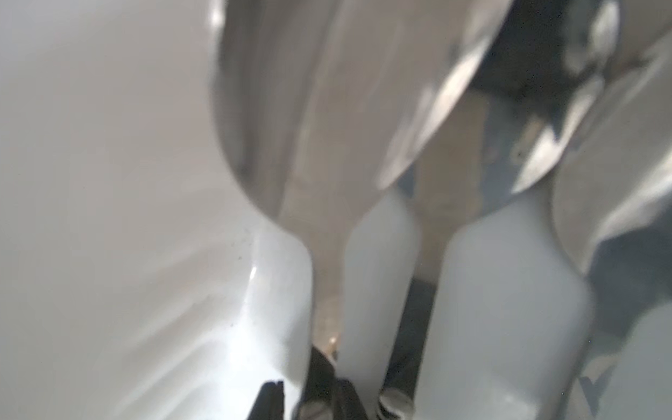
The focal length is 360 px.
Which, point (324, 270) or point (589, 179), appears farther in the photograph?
point (324, 270)

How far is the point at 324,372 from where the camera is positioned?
0.092 m

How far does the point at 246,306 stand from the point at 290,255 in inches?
0.87

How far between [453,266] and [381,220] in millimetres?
18

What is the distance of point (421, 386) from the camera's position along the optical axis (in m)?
0.092

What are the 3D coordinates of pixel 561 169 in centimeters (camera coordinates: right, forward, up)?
(3.9, 6.7, 0.7)

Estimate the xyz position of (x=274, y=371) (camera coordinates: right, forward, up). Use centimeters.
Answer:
(-1.8, 10.3, -4.3)

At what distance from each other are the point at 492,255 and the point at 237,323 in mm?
68

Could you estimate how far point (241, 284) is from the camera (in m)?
0.097

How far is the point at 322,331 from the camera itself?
0.306 feet

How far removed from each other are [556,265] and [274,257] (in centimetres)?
6.1

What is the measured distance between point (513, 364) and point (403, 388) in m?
0.025

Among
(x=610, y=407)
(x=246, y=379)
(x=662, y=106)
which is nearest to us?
(x=662, y=106)

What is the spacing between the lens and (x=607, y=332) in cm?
7.5

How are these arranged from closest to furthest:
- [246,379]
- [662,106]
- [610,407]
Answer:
[662,106] < [610,407] < [246,379]

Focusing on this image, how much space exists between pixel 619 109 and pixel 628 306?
0.035 metres

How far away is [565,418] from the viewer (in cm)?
8.3

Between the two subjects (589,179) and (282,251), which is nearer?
(589,179)

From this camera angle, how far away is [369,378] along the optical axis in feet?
0.309

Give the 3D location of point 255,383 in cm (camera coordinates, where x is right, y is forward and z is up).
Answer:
(-2.4, 10.7, -4.8)

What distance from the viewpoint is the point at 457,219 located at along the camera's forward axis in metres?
0.076

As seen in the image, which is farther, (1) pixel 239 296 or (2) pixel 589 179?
(1) pixel 239 296

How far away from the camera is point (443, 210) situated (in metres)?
0.075
